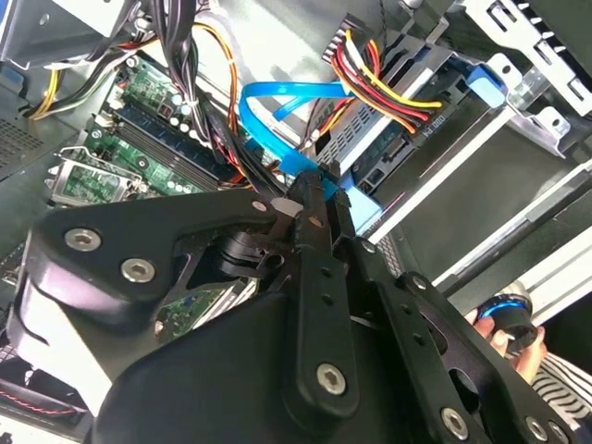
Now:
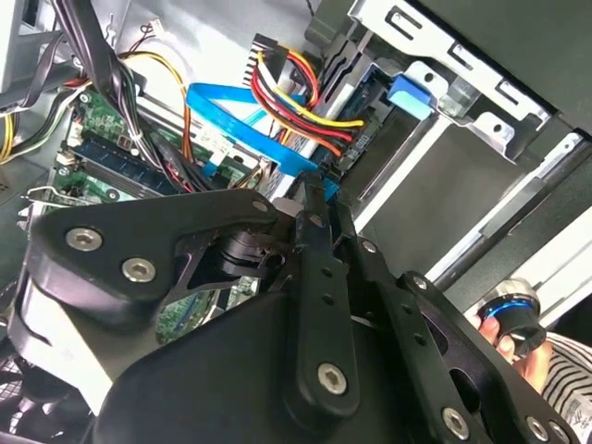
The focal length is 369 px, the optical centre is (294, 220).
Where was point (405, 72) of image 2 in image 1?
[486, 62]
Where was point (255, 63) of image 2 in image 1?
[341, 40]
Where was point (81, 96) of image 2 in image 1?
[128, 60]
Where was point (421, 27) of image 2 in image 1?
[515, 21]
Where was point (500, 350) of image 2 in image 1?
[495, 344]
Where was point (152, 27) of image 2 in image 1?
[208, 1]
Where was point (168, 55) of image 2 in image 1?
[220, 30]
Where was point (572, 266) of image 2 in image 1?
[564, 273]
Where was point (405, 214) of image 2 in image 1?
[433, 204]
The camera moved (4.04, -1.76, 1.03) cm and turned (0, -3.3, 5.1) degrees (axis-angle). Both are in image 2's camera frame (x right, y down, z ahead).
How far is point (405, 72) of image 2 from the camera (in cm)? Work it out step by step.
Same point in image 1: (486, 62)
Lens distortion: small
Without the rotation = (486, 62) rotated by (0, 3.3, -5.1) degrees = (498, 39)
Disparity in x = 498 - 405 = 93 px
Pixels from centre = 498 - 294 = 204 px
Depth = (focal length × move right - pixels from centre × move ahead) / disparity = (369 × 4.04 - 204 × 1.03) / 93 = (1490.76 - 210.12) / 93 = 1280.64 / 93 = 13.8 cm
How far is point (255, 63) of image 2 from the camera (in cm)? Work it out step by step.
Same point in image 1: (341, 40)
Lens distortion: small
Without the rotation = (341, 40) rotated by (0, 3.3, -5.1) degrees = (346, 34)
Disparity in x = 346 - 255 = 91 px
Pixels from centre = 346 - 294 = 52 px
Depth = (focal length × move right - pixels from centre × move ahead) / disparity = (369 × 4.04 - 52 × 1.03) / 91 = (1490.76 - 53.56) / 91 = 1437.2 / 91 = 15.8 cm
